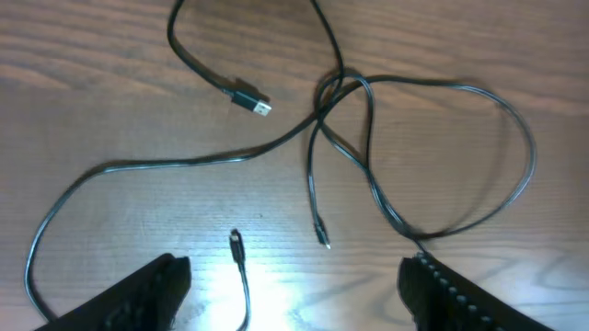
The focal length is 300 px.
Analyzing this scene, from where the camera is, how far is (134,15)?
0.234 m

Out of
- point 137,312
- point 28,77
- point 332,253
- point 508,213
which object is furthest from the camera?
point 508,213

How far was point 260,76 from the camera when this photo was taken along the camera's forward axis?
26.4 centimetres

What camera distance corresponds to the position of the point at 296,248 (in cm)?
29.9

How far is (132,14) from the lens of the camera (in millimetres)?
233

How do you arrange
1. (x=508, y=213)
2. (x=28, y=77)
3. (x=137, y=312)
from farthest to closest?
1. (x=508, y=213)
2. (x=28, y=77)
3. (x=137, y=312)

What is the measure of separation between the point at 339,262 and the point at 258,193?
0.115m

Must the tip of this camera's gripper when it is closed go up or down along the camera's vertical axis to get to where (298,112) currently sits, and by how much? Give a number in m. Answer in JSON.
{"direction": "up", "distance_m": 0.083}

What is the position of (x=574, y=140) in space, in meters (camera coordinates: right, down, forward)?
(0.343, -0.032, 0.365)

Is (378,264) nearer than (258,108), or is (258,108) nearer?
(258,108)

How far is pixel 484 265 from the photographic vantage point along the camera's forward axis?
362 millimetres

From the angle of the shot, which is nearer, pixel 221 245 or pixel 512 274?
pixel 221 245

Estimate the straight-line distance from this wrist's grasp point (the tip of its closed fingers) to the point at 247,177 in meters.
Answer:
0.187

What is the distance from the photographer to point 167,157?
0.840ft

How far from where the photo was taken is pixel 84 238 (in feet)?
0.822

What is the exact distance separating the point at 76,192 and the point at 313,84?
0.727 ft

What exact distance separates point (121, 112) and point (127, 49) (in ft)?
0.166

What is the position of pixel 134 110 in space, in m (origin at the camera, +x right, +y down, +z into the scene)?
(-0.133, -0.045, 0.244)

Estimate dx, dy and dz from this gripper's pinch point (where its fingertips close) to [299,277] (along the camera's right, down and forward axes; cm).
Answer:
(0.4, 8.0, 20.9)

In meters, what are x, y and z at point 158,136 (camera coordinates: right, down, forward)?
(-0.117, -0.025, 0.252)

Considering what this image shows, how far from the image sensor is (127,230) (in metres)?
0.258

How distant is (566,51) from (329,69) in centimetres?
29.0

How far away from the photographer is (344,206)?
304 millimetres

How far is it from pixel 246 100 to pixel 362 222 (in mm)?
170

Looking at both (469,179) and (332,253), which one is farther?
(469,179)

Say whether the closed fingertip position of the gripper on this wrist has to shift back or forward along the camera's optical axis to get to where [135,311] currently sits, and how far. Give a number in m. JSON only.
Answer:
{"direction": "back", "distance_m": 0.025}

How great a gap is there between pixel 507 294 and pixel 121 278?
0.447 m
